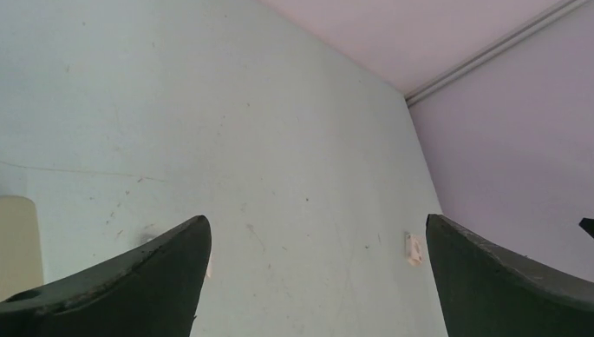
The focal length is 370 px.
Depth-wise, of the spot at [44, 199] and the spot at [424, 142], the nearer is the spot at [44, 199].
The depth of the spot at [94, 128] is 37 centimetres.
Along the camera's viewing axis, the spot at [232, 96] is 53 centimetres out.
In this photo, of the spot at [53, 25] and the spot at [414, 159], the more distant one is the spot at [414, 159].
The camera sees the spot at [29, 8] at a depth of 37 centimetres.
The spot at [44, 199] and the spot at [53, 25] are 18 centimetres apart.
